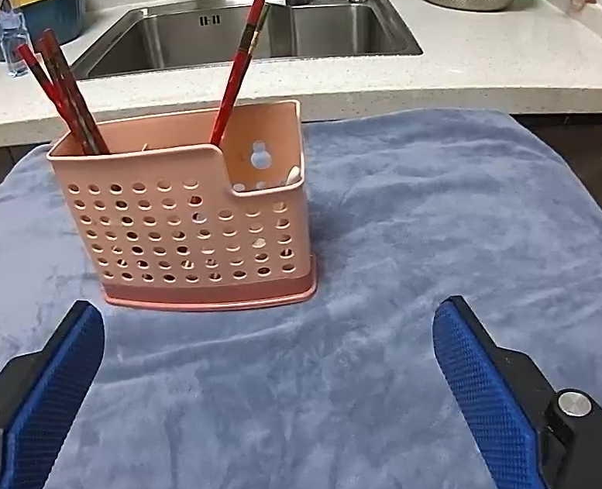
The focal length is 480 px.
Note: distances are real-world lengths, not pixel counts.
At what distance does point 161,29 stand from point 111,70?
0.229 meters

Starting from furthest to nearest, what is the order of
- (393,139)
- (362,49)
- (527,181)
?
(362,49) > (393,139) > (527,181)

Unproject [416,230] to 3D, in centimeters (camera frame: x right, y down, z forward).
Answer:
(10.3, -1.1, 42.3)

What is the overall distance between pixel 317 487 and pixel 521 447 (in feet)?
0.741

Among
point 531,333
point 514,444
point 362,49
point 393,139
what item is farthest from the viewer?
point 362,49

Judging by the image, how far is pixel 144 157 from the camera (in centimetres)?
29.7

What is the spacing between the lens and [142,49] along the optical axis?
3.130 ft

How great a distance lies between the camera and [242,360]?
341 mm

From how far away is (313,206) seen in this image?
46.5 centimetres

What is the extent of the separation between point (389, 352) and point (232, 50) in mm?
858

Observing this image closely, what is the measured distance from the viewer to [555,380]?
294 mm

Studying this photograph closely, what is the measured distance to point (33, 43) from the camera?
29.90 inches

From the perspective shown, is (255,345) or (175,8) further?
(175,8)

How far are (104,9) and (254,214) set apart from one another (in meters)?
0.948

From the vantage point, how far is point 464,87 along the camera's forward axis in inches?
21.84

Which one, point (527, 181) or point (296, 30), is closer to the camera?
point (527, 181)

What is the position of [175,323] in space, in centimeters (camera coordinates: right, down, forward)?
(-10.0, 6.5, 37.6)

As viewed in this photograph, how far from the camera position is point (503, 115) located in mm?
558

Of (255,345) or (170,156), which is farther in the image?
(255,345)

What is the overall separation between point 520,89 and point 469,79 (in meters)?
0.069

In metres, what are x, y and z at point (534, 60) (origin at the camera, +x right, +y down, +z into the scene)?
(0.351, -0.260, 0.613)

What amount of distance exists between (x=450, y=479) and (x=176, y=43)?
1006 mm

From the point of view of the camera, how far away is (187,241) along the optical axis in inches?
13.46
